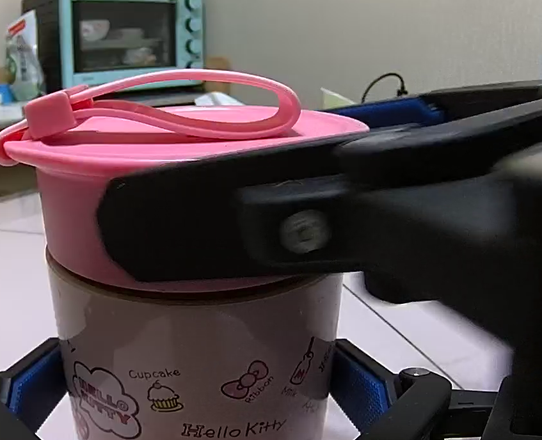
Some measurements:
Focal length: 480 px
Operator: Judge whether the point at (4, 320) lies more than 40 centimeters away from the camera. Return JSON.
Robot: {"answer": false}
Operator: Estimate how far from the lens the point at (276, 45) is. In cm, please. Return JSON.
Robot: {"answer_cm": 119.4}
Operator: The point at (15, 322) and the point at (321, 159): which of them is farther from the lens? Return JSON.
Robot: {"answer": "point at (15, 322)"}
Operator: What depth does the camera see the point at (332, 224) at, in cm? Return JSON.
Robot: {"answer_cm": 6.7}
